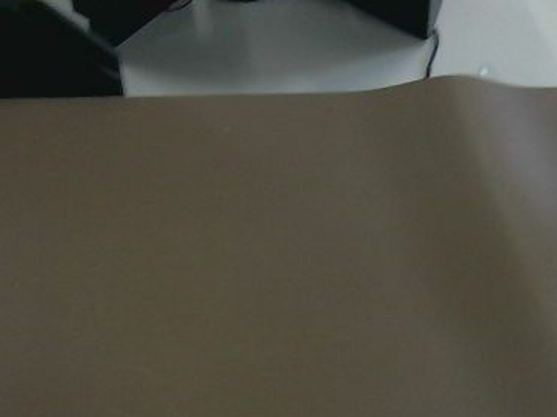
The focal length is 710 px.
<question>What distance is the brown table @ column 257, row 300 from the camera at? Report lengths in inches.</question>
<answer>13.0</answer>
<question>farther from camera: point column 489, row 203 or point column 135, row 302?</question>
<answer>point column 489, row 203</answer>
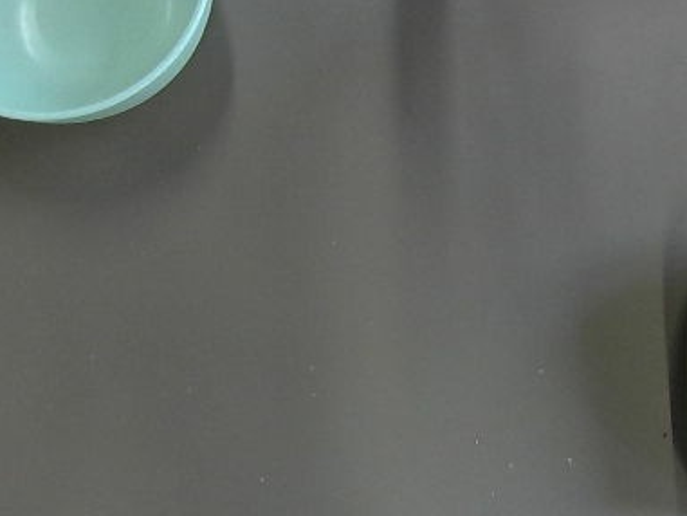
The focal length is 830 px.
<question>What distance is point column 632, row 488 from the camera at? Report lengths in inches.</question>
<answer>14.6</answer>
